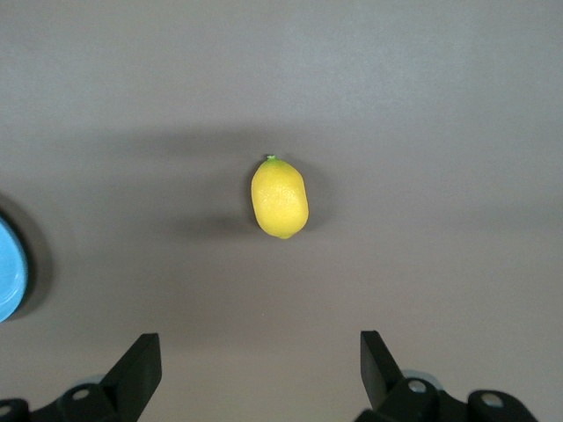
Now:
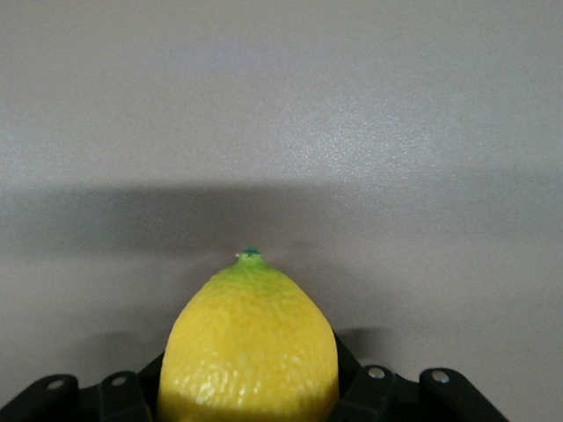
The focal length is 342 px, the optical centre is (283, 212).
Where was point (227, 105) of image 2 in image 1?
[260, 99]
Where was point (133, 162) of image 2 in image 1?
[225, 121]
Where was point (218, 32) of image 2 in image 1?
[256, 70]
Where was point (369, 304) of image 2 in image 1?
[314, 176]
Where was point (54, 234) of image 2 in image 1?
[195, 149]
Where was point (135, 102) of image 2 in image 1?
[225, 98]
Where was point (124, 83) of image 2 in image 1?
[221, 90]
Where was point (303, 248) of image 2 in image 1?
[289, 154]
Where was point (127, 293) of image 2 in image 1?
[223, 171]
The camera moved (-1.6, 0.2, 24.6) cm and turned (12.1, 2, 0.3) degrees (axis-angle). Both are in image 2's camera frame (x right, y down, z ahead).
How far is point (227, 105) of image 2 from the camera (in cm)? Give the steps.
Same point in image 1: (260, 99)
Lens distortion: small
Corrected for the turn = (260, 99) rotated by (-12.1, -2, -0.3) degrees = (249, 175)
Parallax in y = 175 - 105 = 70 px
Pixels from centre = 175 - 212 = -37 px
Depth = (focal length * move down - pixels from centre * move ahead) / parallax = (342 * 0.2 - (-37) * 24.6) / 70 = (68.4 - (-910.2)) / 70 = 978.6 / 70 = 14.0 cm
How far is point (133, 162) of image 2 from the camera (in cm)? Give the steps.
Same point in image 1: (225, 121)
Lens distortion: small
Corrected for the turn = (225, 121) rotated by (-12.1, -2, -0.3) degrees = (214, 195)
Parallax in x = 214 - 133 = 81 px
Pixels from centre = 214 - 283 = -69 px
Depth = (focal length * move right - pixels from centre * move ahead) / parallax = (342 * (-1.6) - (-69) * 24.6) / 81 = (-547.2 - (-1697.4)) / 81 = 1150.2 / 81 = 14.2 cm
